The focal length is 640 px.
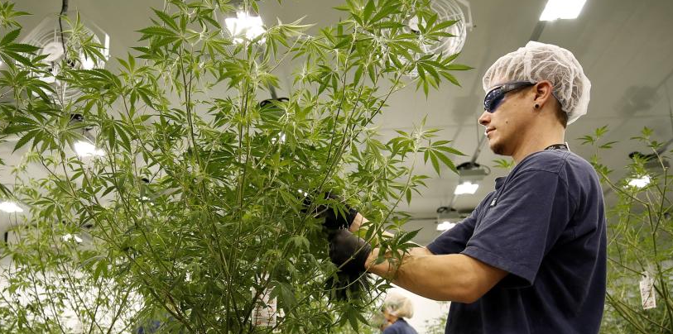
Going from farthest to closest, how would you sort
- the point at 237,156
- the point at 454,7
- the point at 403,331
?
the point at 403,331, the point at 454,7, the point at 237,156

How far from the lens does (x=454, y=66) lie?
1447 millimetres

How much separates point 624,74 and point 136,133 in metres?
5.79

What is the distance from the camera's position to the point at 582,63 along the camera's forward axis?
6020 mm

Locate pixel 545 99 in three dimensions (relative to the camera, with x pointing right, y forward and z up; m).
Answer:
(0.44, 1.47, 0.14)

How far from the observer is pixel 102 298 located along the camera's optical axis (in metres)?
2.42

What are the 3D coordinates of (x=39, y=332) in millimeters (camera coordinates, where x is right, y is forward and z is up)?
(-1393, 2833, -781)

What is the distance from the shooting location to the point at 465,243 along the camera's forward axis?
4.91 feet

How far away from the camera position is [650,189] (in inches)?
111

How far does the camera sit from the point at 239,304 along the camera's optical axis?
1.39 meters

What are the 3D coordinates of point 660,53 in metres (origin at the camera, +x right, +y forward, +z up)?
(2.69, 5.94, 0.95)

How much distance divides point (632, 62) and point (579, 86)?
5.04m

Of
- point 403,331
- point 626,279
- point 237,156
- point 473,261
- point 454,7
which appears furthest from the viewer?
point 403,331

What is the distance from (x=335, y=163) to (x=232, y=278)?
0.32 meters

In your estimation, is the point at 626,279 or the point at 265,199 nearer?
the point at 265,199

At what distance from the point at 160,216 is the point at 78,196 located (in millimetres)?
206

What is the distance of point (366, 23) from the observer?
1.24 metres

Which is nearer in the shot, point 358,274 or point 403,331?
point 358,274

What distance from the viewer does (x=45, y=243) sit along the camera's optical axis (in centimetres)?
259

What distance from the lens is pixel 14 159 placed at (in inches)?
308

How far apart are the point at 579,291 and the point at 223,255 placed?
2.25 feet

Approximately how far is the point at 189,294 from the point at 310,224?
323mm

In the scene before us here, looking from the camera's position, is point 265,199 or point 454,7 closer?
point 265,199
